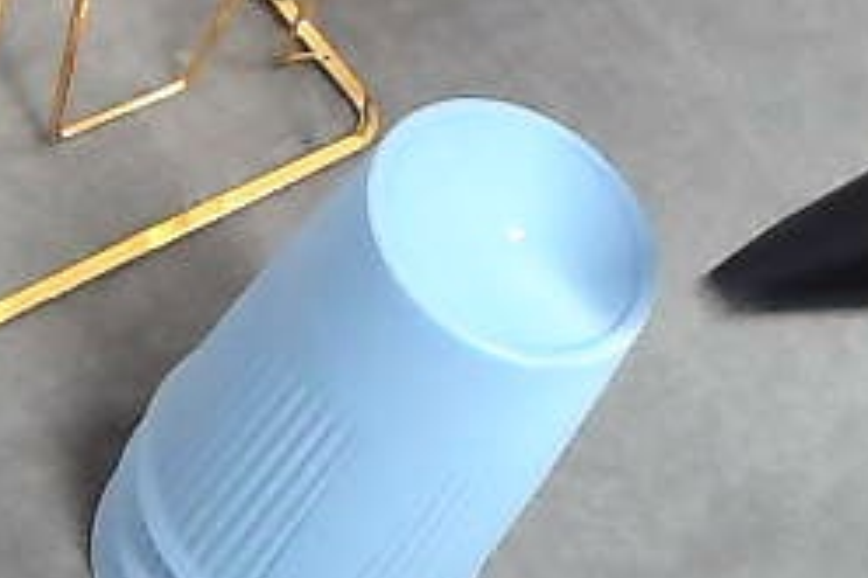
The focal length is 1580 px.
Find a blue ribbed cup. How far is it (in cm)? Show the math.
Position in the image: (323, 474)
Edge pixels: (242, 298), (505, 529)
Span in the image = √((505 − 242)² + (529 − 298)²) = 350 px
Actual span ≈ 6.8 cm
Distance = focal length × actual span ÷ span in the image = 1580 × 6.8 ÷ 350 = 30.7 cm
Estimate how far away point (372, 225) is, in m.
0.266
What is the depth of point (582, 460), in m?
0.449
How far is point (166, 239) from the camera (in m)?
0.429
